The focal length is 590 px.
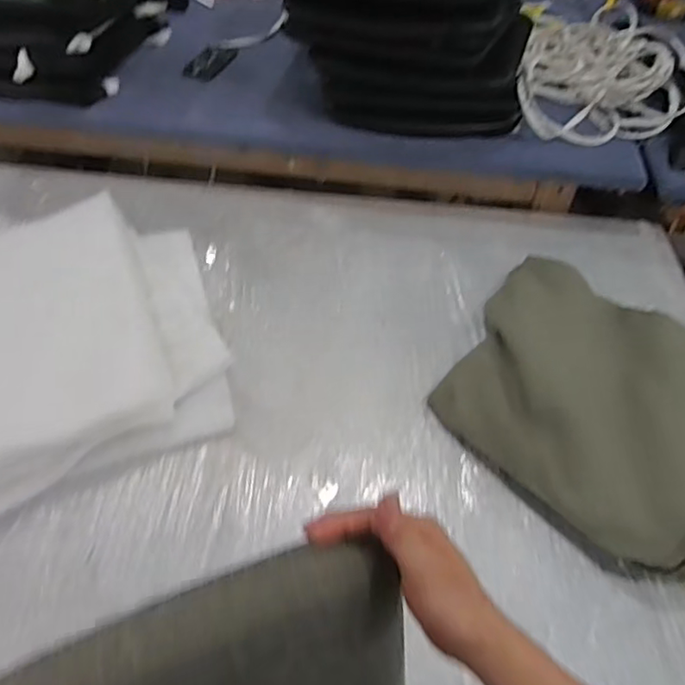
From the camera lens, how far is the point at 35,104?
135.0 centimetres

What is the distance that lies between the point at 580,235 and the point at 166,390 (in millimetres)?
937

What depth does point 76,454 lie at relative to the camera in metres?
0.914

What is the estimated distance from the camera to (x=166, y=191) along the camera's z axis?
4.351 feet

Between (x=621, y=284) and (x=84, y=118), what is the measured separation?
1.252 meters

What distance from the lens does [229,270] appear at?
3.845 ft

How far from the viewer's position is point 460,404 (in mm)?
975

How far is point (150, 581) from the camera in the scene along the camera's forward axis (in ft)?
2.722

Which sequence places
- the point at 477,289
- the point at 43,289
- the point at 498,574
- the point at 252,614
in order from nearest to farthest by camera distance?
the point at 252,614 → the point at 498,574 → the point at 43,289 → the point at 477,289

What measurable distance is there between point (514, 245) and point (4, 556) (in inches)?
42.38

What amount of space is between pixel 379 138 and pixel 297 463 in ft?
2.458

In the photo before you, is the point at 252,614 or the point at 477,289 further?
the point at 477,289

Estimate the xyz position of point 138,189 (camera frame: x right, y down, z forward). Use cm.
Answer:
(-45.4, -34.5, 131.2)

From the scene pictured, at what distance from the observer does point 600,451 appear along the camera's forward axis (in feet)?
2.891

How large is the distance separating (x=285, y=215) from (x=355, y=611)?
97.2 cm

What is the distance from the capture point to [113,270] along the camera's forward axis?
1.065 meters

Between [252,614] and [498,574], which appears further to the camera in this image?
[498,574]

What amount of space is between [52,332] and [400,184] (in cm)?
78.7

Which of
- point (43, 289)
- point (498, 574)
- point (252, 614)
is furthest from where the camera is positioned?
point (43, 289)

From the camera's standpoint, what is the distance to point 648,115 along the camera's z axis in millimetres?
1296

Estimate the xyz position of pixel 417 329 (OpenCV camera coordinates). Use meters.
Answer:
(0.143, -0.028, 1.109)

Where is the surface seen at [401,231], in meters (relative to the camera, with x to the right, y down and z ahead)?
(0.131, -0.246, 1.287)
